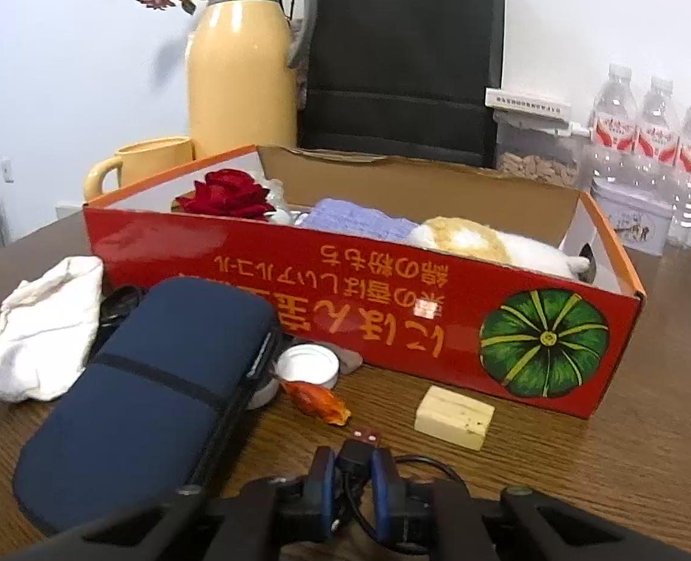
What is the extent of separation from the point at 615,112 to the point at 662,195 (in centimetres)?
12.7

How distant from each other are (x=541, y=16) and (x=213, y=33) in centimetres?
44.3

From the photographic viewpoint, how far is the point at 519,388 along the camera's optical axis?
0.20 meters

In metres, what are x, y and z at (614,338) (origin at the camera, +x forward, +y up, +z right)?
(0.169, -0.021, 0.118)

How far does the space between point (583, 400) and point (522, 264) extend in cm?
9.1

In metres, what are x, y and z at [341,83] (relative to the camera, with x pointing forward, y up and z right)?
(0.581, 0.278, -0.006)

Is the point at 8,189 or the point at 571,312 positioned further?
the point at 8,189

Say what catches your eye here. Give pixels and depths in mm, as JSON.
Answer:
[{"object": "red box", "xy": [351, 294], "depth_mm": 212}, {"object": "worktop", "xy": [680, 431], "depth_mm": 182}]

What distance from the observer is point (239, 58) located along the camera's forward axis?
469 millimetres

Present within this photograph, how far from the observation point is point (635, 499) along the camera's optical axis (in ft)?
0.48

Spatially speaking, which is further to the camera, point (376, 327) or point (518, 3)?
point (518, 3)

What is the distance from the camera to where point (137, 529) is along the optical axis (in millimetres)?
68

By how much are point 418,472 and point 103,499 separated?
120mm

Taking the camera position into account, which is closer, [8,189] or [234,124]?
[234,124]

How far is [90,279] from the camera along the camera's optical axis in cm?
24.5

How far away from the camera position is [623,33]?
467mm

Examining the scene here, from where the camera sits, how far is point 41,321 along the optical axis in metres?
0.22

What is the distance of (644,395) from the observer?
211 millimetres
